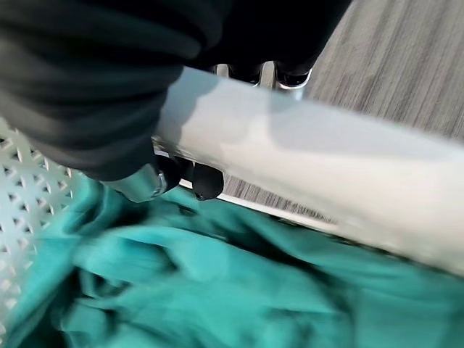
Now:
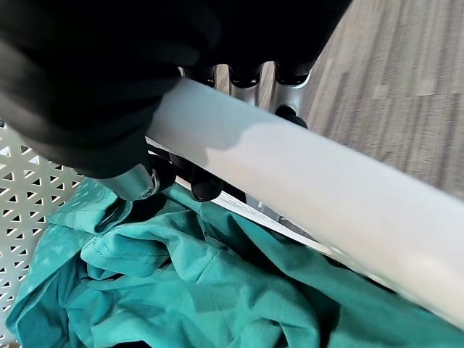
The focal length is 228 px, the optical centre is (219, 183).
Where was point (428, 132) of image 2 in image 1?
hidden
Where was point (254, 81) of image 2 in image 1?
on the gripper
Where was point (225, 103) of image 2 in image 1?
moved
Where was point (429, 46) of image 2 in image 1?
out of view
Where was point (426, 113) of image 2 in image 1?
hidden
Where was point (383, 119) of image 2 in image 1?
hidden
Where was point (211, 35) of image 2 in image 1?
on the gripper
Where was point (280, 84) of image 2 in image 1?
on the gripper
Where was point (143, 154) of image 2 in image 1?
on the gripper
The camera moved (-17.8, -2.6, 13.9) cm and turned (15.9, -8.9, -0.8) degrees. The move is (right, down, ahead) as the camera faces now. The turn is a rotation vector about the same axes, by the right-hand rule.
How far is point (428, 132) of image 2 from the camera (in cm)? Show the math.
Same point in image 1: hidden, so can't triangulate
Depth: about 57.7 cm
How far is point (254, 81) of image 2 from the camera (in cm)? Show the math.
Same point in image 1: it moves with the camera, so can't triangulate
Depth: about 9.3 cm
